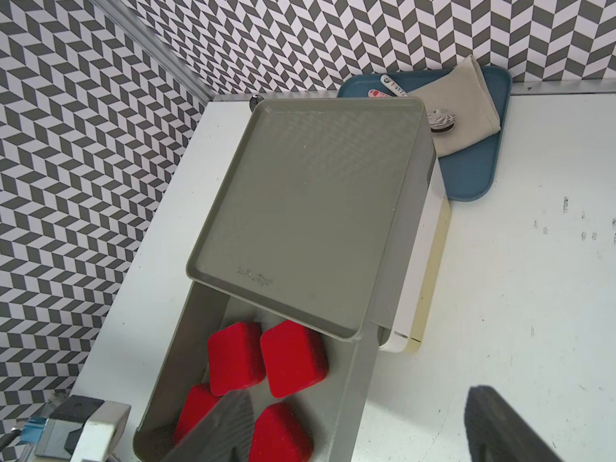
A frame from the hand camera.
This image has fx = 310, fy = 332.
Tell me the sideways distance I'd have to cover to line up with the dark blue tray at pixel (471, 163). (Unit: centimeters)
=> right: 19.1
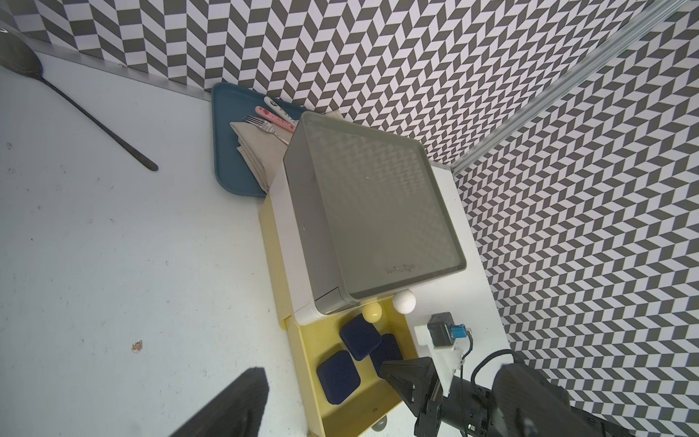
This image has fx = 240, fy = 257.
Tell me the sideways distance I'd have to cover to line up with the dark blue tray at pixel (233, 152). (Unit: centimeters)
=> left: 23.7
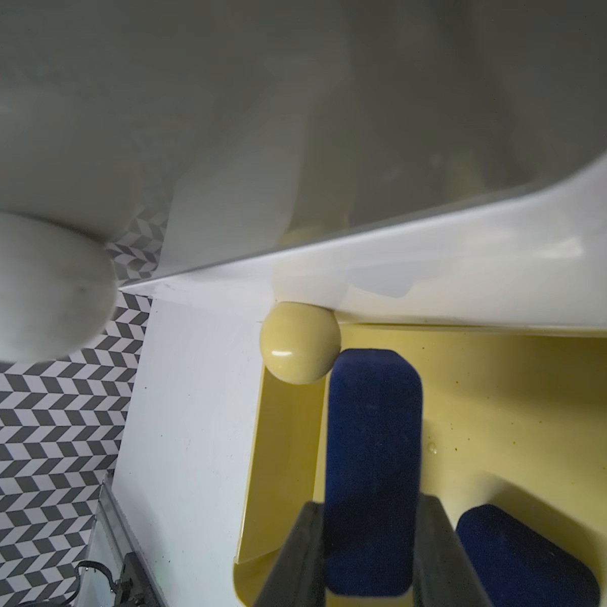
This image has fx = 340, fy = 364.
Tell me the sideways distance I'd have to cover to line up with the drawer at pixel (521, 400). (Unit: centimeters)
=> right: 8.1
